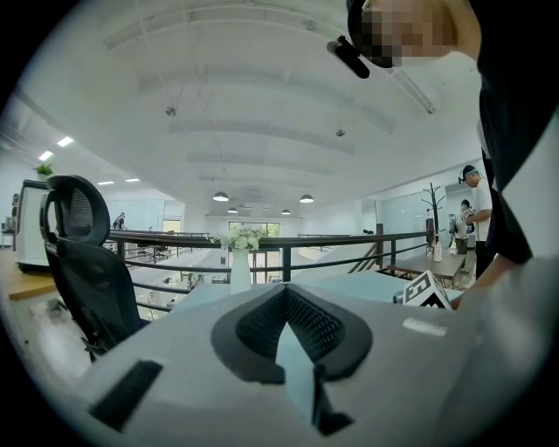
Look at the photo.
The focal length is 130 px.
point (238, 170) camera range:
16.4ft
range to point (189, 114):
7.3ft
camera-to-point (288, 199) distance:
23.7ft
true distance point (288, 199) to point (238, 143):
13.7ft
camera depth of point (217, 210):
22.0ft
